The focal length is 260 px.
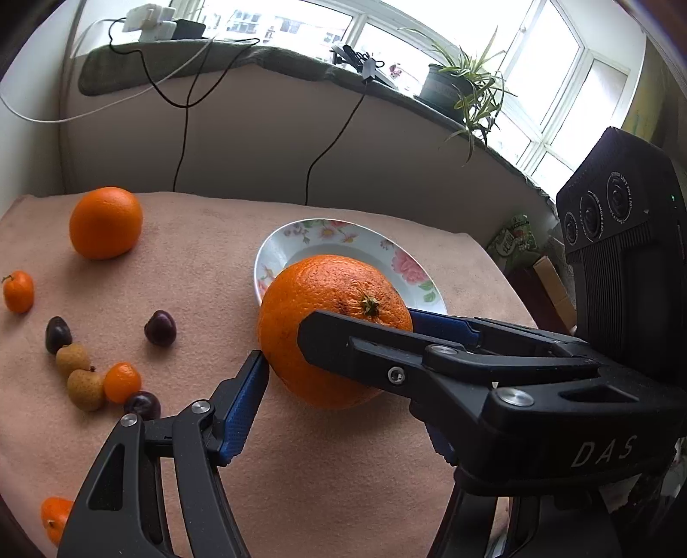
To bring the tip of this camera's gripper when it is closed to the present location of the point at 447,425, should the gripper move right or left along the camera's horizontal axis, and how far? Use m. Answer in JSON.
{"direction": "right", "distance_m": 0.025}

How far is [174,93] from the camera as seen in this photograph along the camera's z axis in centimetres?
25.2

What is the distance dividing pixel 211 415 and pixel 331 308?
2.24 inches

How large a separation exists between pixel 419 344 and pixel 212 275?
0.189 meters

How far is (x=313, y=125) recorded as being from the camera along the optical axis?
37.0 centimetres

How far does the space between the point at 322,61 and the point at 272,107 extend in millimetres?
112

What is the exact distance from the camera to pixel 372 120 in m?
0.393

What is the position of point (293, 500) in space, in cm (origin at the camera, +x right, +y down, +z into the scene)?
(-2.6, 12.5, 11.5)

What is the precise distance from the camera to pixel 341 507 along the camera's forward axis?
0.391 feet

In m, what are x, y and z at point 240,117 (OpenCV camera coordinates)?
(-0.149, -0.255, 0.322)

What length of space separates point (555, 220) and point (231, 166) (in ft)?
3.949

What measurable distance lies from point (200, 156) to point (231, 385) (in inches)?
15.61

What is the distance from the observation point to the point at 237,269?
0.221 metres

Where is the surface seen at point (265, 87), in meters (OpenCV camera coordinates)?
(-0.108, -0.294, 0.300)

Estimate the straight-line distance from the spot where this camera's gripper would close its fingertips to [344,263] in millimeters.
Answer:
47

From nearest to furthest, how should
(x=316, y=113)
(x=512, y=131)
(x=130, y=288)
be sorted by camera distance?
(x=130, y=288), (x=316, y=113), (x=512, y=131)

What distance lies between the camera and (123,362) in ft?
0.385

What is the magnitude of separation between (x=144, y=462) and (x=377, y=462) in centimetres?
14.5

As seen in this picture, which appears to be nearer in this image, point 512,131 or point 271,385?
point 271,385

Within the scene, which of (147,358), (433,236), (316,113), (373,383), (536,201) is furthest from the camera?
(536,201)

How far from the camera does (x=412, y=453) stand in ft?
0.520

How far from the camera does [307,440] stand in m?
0.145

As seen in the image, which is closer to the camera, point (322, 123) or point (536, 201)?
point (322, 123)

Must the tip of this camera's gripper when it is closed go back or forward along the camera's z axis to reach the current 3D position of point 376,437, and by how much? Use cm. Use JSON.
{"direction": "forward", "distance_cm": 2.9}

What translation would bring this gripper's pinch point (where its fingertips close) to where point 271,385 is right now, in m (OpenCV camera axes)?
(-0.045, 0.033, 0.035)

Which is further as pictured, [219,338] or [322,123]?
[322,123]

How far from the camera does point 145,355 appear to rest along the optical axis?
140 mm
